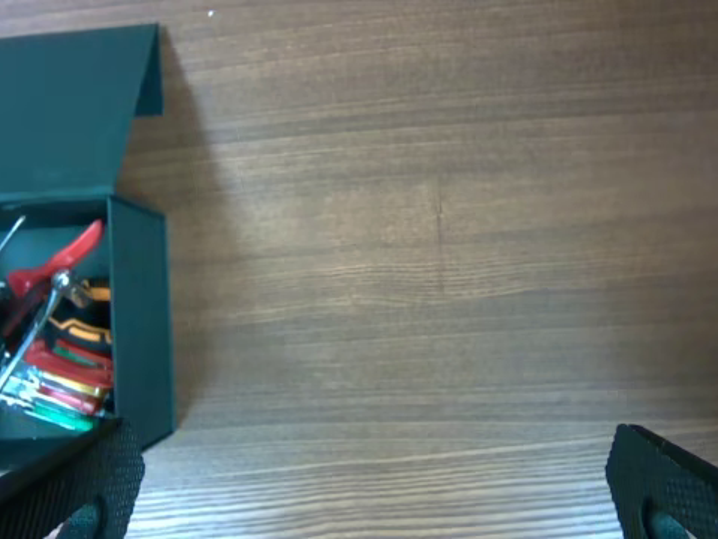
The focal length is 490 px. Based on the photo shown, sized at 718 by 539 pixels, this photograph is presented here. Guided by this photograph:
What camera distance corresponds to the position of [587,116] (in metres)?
0.394

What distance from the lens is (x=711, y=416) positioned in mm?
371

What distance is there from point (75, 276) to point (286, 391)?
20.0cm

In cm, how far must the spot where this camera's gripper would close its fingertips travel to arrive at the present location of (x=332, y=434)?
31.1

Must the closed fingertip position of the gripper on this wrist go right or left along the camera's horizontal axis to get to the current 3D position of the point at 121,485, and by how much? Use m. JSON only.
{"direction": "left", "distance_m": 0.046}

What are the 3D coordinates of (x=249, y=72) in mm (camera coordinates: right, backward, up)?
(-93, -414, 167)

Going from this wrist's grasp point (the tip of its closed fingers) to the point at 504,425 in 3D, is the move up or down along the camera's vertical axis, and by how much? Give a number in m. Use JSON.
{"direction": "down", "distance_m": 0.089}

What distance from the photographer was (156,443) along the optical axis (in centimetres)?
37.2

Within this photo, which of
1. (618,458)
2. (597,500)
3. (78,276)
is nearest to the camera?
(618,458)

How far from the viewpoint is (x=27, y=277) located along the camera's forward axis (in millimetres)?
368

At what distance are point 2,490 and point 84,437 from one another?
0.017m

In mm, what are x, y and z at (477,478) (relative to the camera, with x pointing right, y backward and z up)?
(94, -380, -165)

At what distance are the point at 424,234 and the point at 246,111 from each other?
18.2cm

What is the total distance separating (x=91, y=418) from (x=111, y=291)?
0.131 m

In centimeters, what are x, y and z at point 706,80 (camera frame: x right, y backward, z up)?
(28.9, -39.0, 15.8)

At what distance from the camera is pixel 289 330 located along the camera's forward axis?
0.397m

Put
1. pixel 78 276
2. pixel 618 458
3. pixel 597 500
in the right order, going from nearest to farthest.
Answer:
pixel 618 458 → pixel 597 500 → pixel 78 276

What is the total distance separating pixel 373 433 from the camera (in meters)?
0.387

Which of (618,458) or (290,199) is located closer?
(618,458)

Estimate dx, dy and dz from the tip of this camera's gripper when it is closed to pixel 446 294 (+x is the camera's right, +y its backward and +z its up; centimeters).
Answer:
(6.8, -29.6, 1.5)

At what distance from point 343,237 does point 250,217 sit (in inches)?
3.11

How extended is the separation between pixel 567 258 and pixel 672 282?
0.282ft

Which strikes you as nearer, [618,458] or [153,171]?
[618,458]

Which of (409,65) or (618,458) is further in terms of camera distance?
(409,65)

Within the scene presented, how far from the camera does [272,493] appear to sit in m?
0.389

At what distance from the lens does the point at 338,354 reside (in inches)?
15.48

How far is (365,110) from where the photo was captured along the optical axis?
1.332 feet
